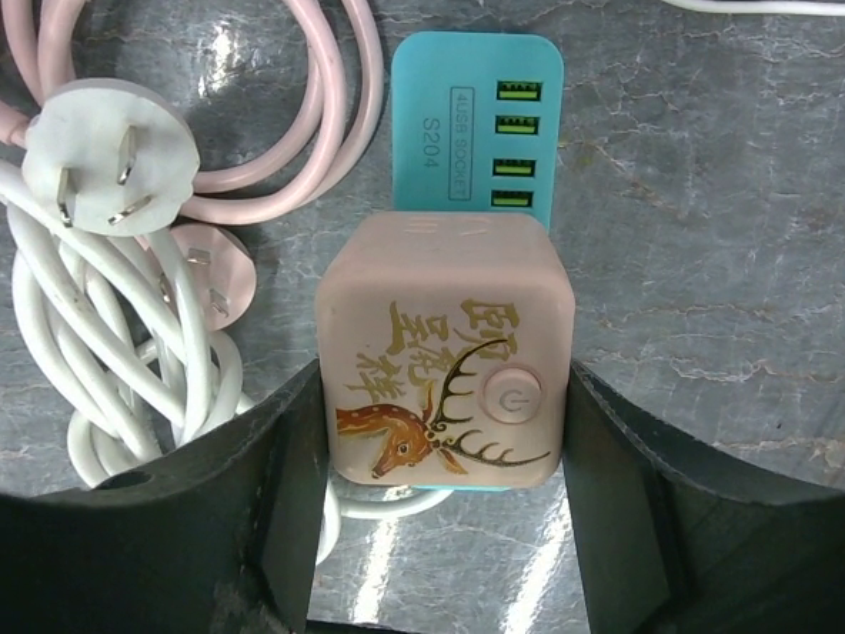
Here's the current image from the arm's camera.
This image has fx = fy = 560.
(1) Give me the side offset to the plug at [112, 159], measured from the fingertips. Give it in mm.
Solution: left by 73
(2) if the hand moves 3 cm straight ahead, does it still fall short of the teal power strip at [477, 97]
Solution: Yes
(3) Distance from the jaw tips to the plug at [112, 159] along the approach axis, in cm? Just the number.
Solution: 2.1
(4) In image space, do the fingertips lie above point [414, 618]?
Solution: Yes
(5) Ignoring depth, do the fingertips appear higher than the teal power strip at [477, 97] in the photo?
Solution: No
